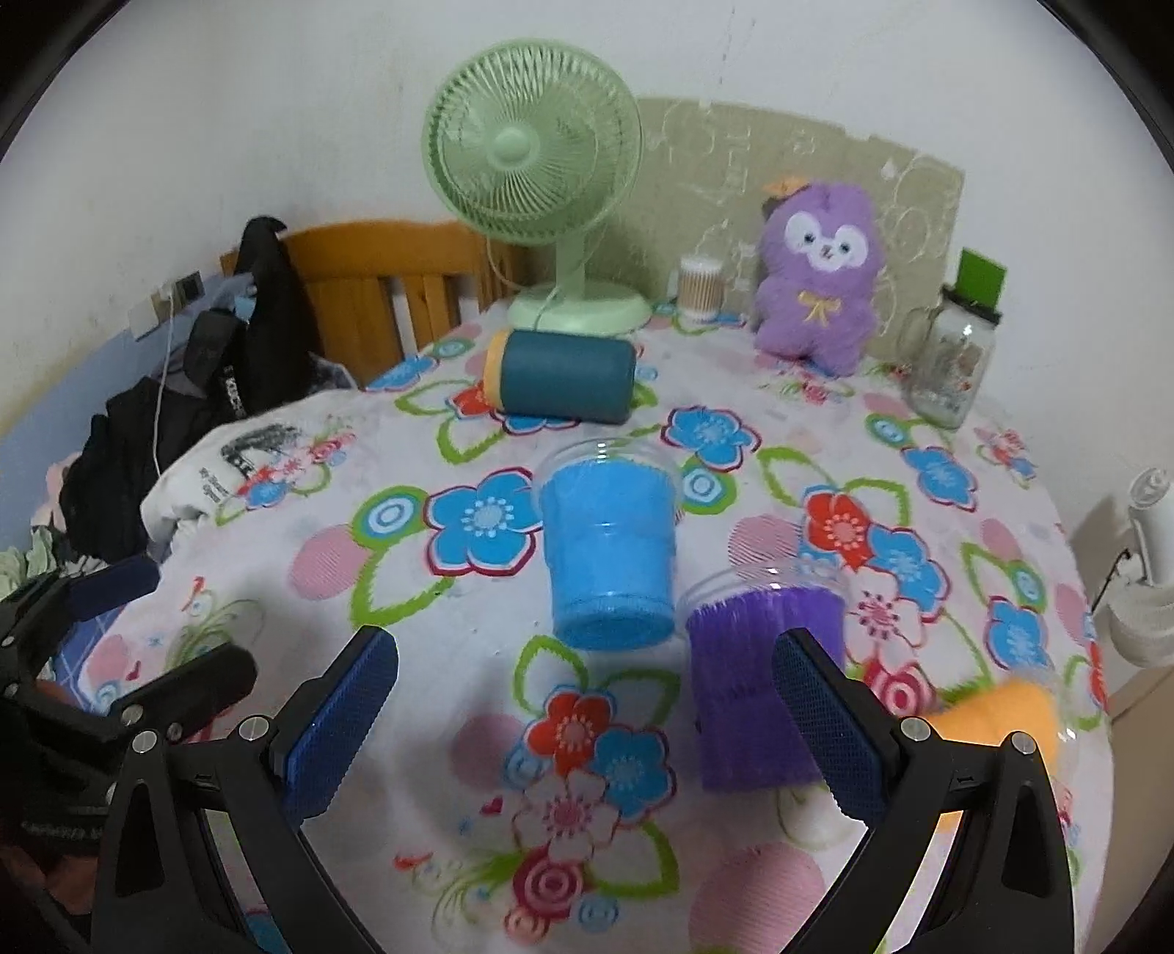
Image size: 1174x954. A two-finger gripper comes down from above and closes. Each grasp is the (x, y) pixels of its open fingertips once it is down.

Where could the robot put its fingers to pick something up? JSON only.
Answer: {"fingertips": [[519, 565], [698, 555]]}

